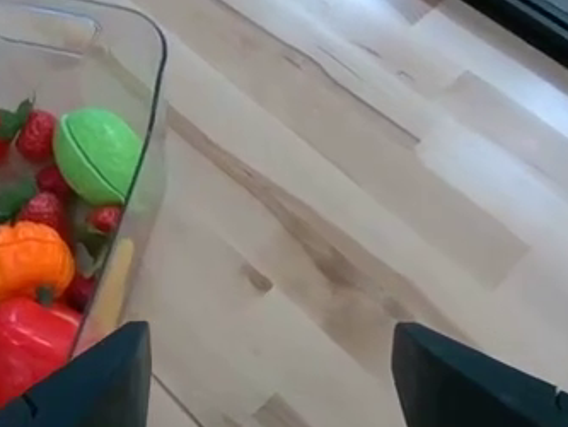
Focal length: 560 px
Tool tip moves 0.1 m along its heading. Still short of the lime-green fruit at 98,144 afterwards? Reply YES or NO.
YES
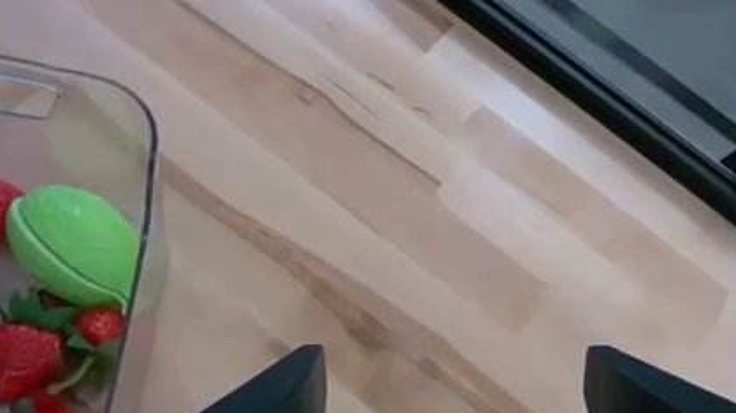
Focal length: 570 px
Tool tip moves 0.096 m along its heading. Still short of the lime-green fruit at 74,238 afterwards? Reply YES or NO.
YES
